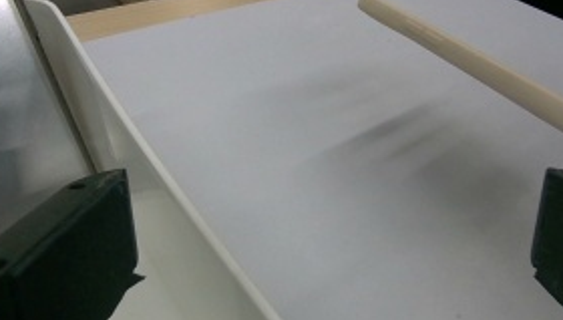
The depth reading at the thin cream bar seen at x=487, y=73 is 0.21 metres.
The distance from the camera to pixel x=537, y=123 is 0.36 metres.
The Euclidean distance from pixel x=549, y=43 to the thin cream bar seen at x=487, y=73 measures 0.33 metres.
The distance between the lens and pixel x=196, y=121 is 0.32 metres.
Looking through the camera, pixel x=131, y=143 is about 0.17 metres away.
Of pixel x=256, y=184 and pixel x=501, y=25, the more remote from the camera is pixel x=501, y=25.
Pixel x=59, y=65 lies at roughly 0.24 metres from the camera.
